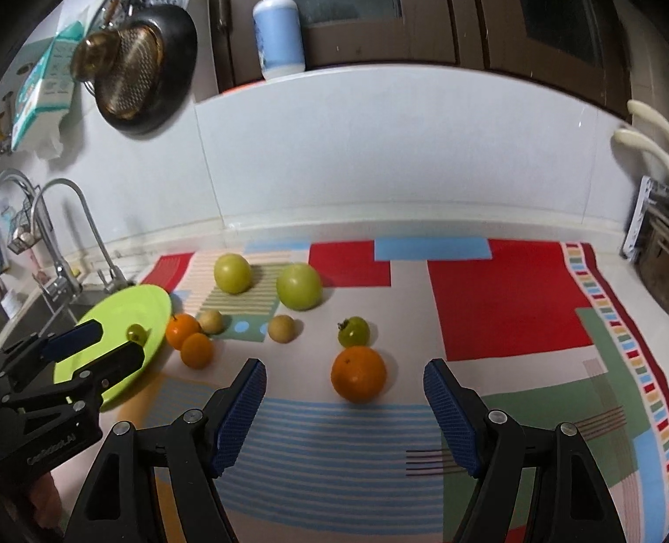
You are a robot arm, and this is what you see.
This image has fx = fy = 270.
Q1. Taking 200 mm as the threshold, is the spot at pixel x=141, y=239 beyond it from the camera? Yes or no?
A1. yes

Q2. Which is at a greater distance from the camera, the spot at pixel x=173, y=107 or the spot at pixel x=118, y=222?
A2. the spot at pixel x=118, y=222

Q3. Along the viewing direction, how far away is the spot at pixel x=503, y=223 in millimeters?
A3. 315 mm

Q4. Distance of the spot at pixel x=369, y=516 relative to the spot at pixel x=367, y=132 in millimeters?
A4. 371 mm

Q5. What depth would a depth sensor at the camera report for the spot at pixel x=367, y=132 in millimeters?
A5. 300 mm

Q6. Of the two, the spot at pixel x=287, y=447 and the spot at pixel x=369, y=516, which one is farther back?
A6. the spot at pixel x=287, y=447

